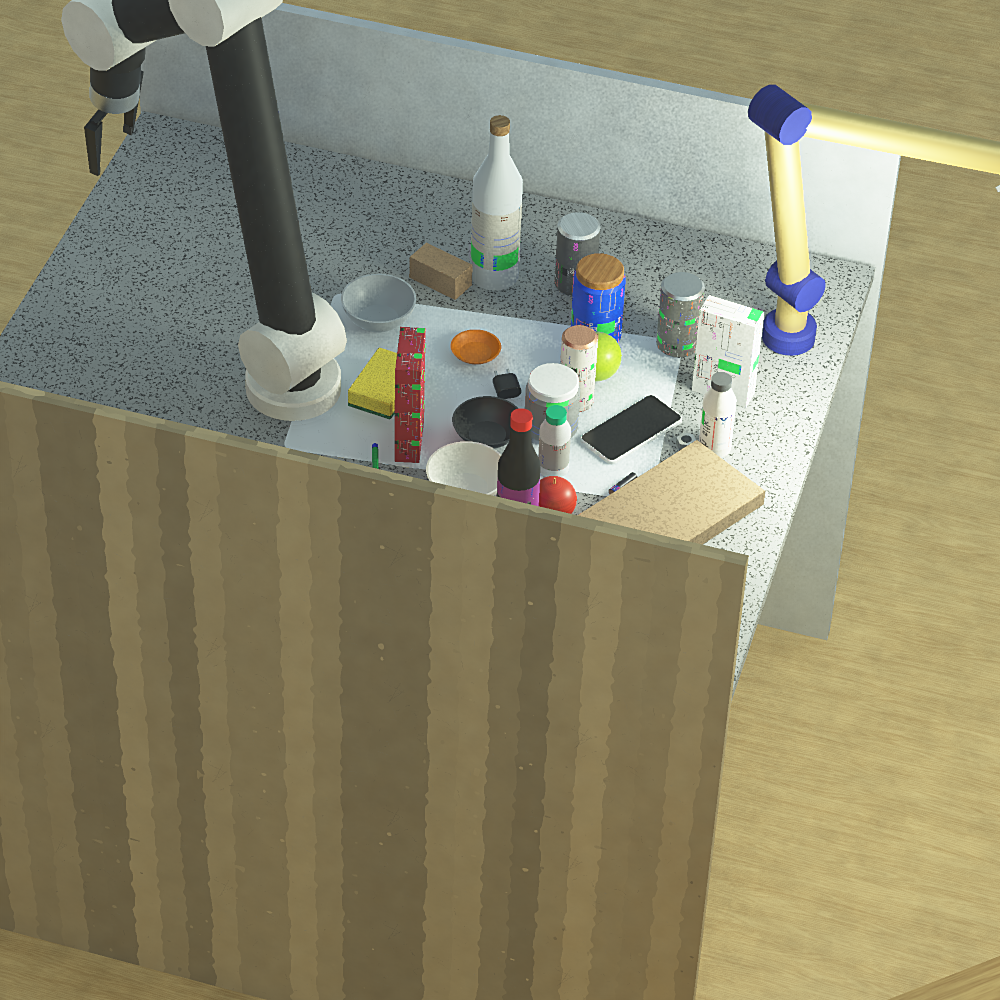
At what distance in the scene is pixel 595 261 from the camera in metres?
4.749

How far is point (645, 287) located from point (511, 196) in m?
0.283

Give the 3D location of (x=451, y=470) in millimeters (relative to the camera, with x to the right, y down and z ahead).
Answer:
(-71, -43, 4601)

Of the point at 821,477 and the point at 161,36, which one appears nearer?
the point at 161,36

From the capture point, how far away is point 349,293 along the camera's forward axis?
4.841 meters

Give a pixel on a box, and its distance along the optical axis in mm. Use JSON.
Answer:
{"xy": [440, 271], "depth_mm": 4869}

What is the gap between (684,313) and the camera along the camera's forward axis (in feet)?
15.546

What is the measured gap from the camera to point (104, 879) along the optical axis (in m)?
4.915

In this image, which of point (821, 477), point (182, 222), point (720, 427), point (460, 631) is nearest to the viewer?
point (460, 631)

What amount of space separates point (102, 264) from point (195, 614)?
756 millimetres

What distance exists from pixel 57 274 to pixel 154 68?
454 millimetres

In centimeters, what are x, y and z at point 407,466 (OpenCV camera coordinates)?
(-13.6, -4.9, 461.9)

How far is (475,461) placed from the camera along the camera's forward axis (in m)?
4.606

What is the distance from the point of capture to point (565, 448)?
457.6cm

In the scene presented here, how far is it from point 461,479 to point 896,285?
76.48 inches

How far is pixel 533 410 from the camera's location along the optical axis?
15.169 ft

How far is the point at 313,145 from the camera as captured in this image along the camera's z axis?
5170 mm

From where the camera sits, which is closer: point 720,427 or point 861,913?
point 720,427
